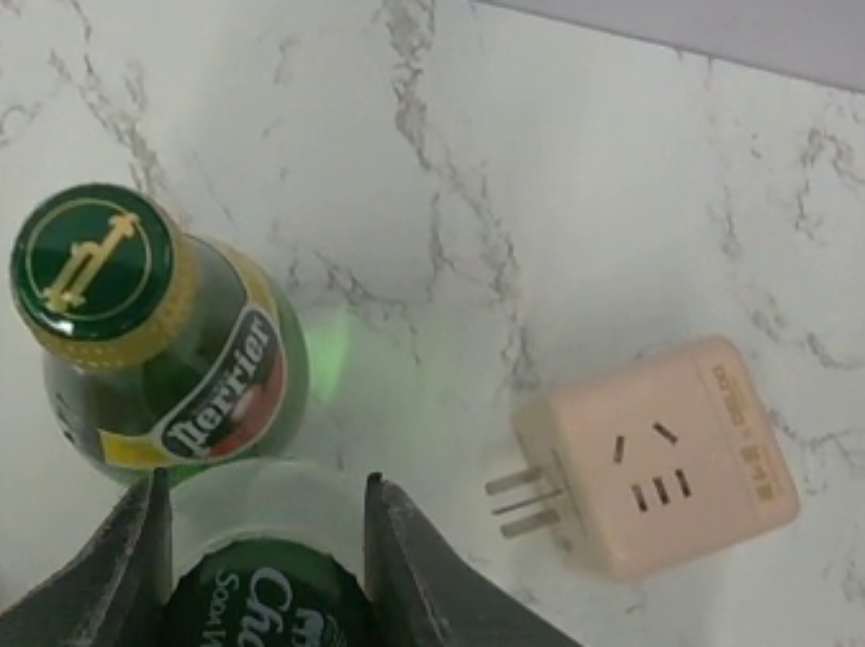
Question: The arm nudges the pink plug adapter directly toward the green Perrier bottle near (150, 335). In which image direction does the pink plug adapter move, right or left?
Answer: left

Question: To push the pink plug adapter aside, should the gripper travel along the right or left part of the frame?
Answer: right

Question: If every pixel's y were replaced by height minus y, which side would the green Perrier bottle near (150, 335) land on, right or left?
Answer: left

